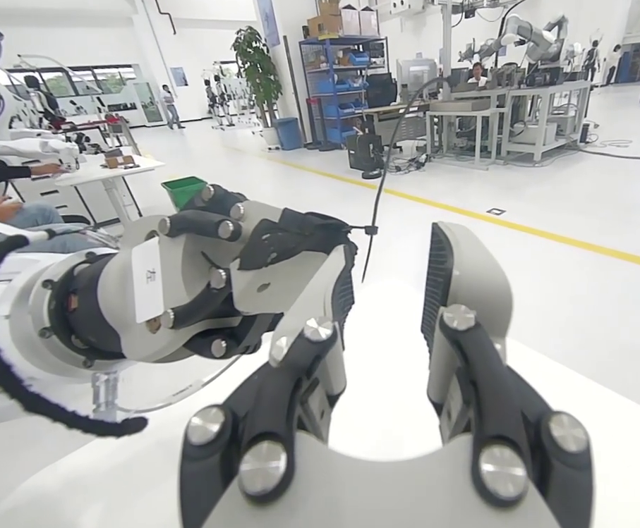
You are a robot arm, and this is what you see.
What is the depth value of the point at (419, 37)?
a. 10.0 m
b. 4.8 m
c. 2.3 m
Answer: b. 4.8 m
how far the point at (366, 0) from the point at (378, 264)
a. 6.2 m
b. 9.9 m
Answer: a. 6.2 m
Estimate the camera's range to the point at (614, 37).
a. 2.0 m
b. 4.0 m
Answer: b. 4.0 m
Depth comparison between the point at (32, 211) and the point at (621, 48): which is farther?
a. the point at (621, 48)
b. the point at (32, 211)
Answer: a. the point at (621, 48)
